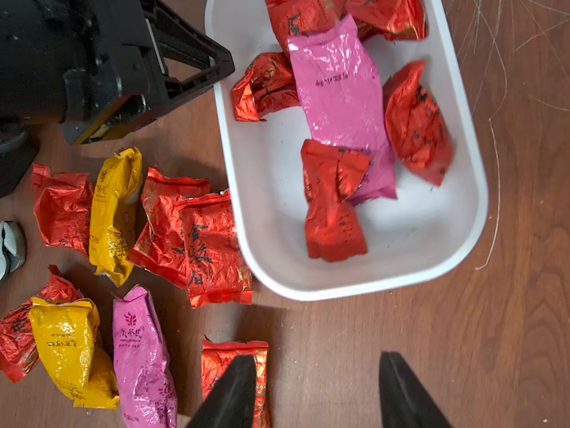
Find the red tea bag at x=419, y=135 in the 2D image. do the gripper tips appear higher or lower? lower
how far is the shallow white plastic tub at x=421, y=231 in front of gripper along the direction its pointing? approximately 5.8 inches
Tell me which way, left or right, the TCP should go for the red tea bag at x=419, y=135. right
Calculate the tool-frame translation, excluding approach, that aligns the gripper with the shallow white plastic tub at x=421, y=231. right: 3.2 inches, down: 1.6 inches
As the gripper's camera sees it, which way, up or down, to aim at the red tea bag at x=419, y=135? up
